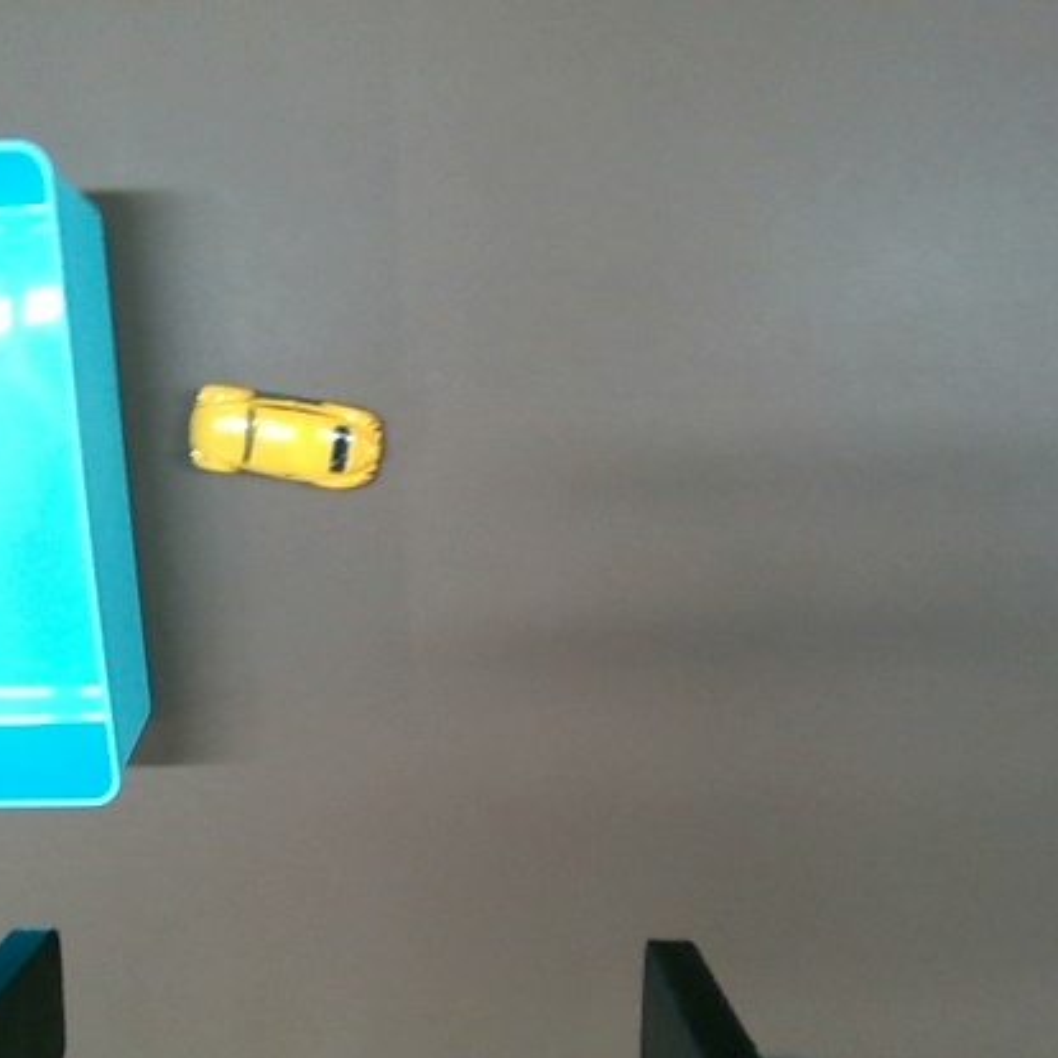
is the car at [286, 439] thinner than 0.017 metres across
no

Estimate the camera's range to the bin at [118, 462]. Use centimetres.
55.0 centimetres

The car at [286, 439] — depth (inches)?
21.1 inches

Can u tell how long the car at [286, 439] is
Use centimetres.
10.8 centimetres

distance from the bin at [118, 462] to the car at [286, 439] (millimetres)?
97 millimetres

